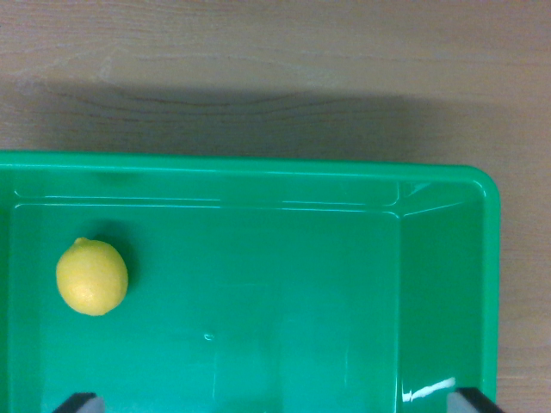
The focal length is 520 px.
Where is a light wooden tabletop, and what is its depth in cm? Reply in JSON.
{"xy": [275, 69], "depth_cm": 47.4}
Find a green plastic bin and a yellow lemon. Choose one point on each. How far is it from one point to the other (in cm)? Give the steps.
Green plastic bin: at (442, 257), depth: about 40.6 cm
Yellow lemon: at (91, 276), depth: about 41.2 cm
Gap in the image plane: about 27.2 cm
Depth gap = 41.2 - 40.6 = 0.6 cm
Total distance = sqrt(gap in the image plane^2 + depth gap^2) = sqrt(27.2^2 + 0.6^2) = 27.2 cm
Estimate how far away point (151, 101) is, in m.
0.469
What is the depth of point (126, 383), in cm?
46.2
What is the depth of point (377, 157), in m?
0.482
